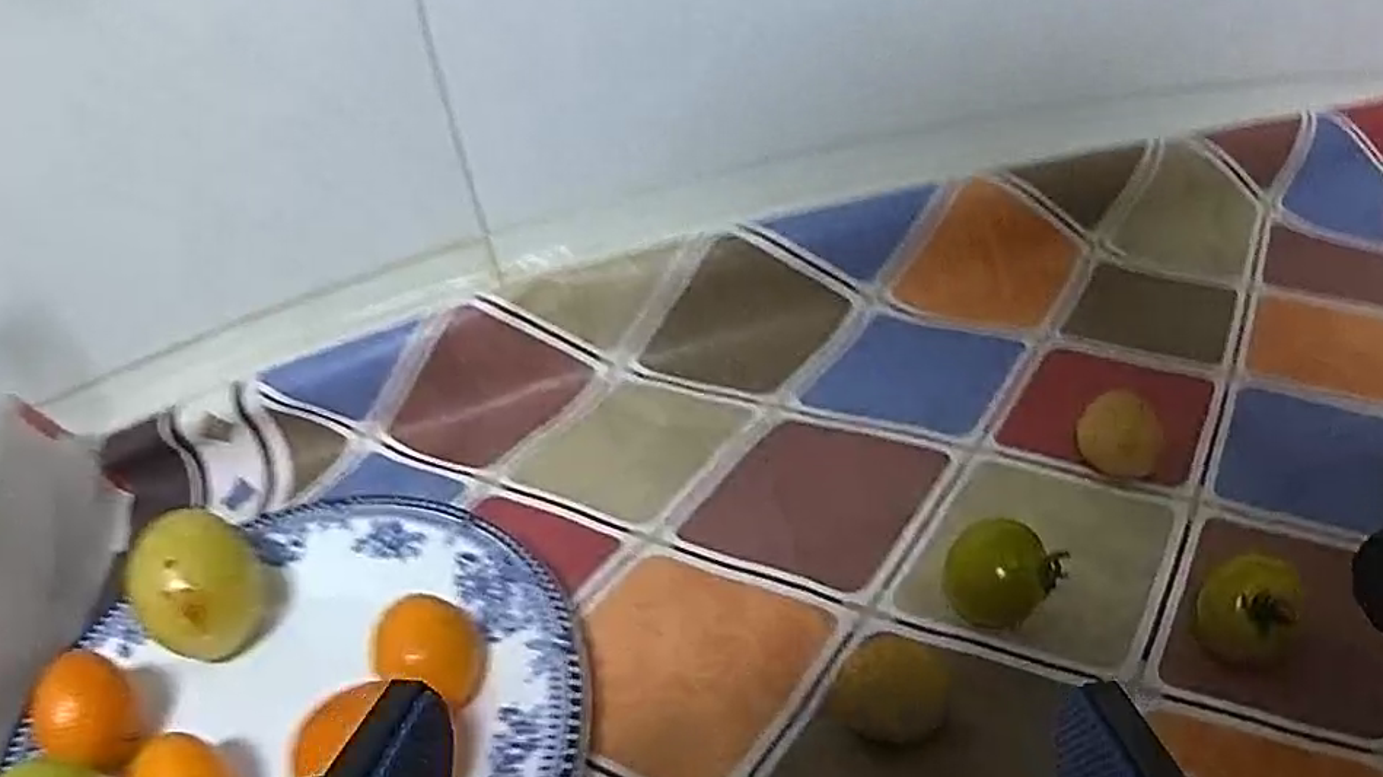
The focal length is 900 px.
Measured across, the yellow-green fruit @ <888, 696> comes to 2.7 centimeters.
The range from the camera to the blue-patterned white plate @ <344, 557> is 28.3 centimeters.
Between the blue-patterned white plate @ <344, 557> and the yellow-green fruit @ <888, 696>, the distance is 19.1 centimeters.
